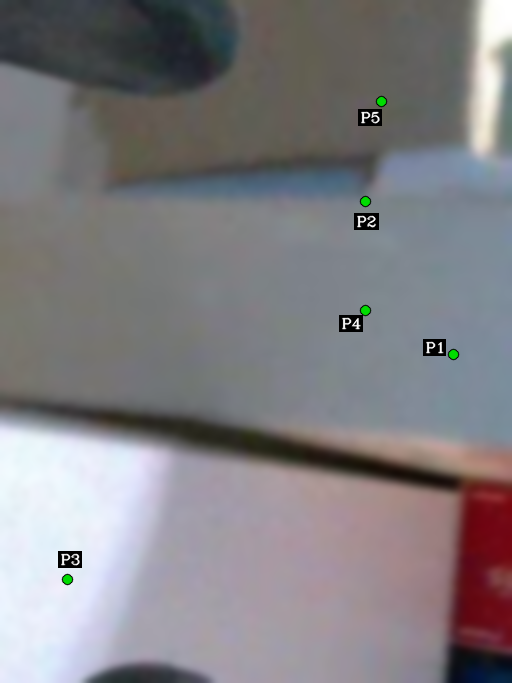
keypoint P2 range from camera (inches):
12.8
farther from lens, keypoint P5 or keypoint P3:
keypoint P5
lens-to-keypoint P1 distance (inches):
11.9
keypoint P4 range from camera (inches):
12.5
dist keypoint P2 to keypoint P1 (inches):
2.5
